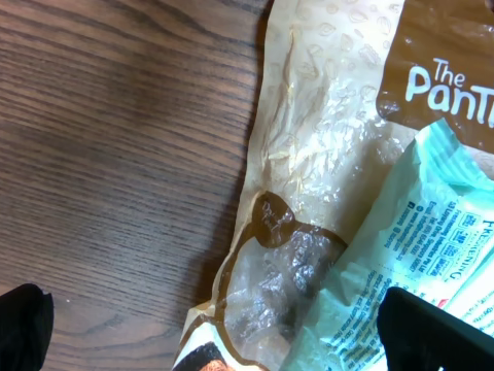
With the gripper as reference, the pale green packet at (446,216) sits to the right.
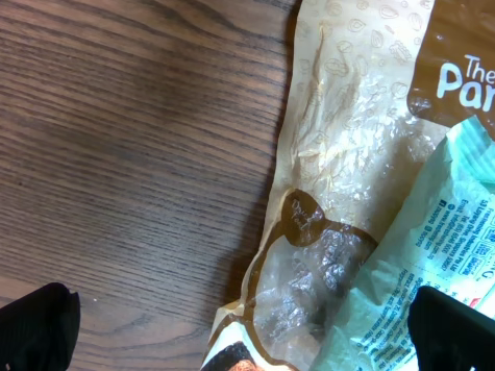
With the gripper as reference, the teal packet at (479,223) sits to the right.
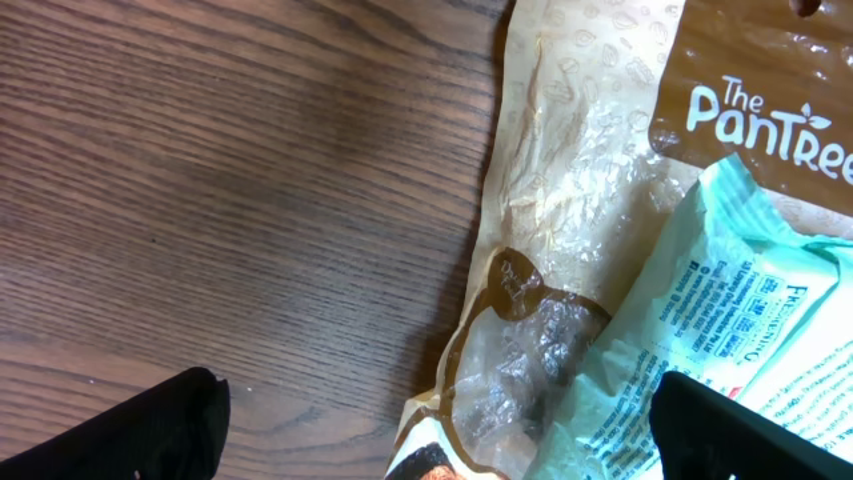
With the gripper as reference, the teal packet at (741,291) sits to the right.
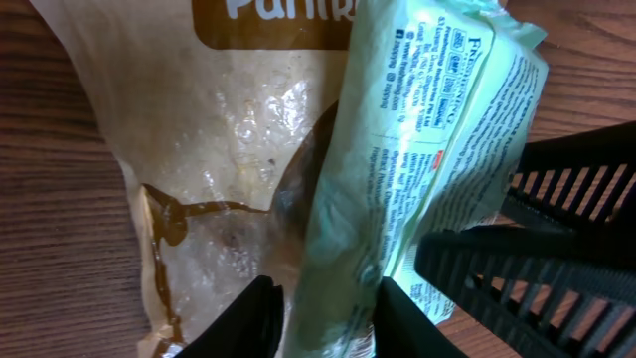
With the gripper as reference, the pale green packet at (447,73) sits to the right.
